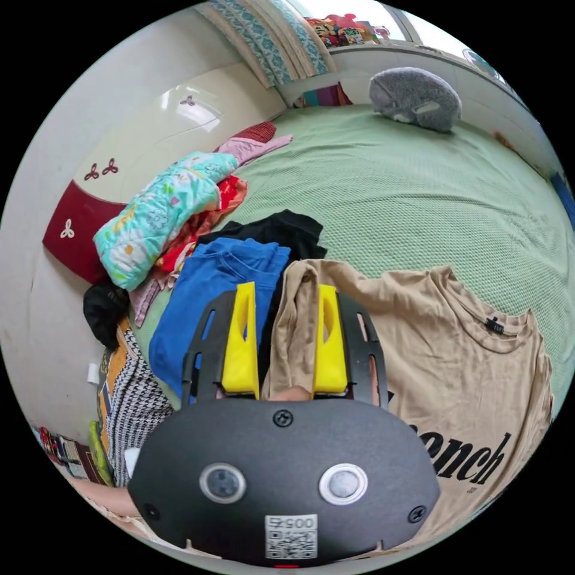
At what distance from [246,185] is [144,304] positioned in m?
0.49

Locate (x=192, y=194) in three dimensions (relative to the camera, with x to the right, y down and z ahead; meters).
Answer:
(-0.257, -0.253, 0.356)

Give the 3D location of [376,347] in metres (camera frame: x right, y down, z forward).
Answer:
(0.043, 0.028, 0.073)

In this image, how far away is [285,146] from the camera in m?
0.51

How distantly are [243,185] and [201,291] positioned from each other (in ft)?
1.31

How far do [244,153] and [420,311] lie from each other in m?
0.82

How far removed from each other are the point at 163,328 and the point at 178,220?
286 mm

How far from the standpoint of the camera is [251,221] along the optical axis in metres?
0.37

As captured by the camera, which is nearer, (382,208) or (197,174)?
(382,208)

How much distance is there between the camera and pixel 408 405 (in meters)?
0.14

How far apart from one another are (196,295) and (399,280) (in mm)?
296

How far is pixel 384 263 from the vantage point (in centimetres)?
21.2

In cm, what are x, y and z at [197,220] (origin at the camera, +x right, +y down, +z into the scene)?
(-27.4, -20.8, 42.8)

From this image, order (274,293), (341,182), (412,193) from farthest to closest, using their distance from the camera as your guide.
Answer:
1. (341,182)
2. (412,193)
3. (274,293)

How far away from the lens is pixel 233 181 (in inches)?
19.49

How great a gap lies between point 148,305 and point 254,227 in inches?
16.61

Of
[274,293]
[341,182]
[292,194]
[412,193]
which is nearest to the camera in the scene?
[274,293]

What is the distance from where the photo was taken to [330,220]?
0.28 m

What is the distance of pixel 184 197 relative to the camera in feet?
1.14

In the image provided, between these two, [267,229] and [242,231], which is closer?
[267,229]

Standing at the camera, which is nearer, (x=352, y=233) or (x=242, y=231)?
(x=352, y=233)

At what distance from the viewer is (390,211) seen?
0.23 meters

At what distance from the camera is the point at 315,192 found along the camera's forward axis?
0.33 metres
